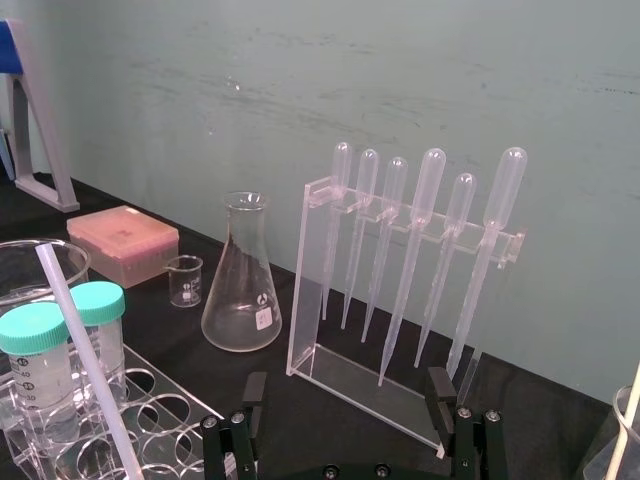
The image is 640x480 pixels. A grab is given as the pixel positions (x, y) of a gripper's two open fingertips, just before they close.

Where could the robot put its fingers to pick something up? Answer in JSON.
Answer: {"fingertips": [[162, 297], [205, 271]]}

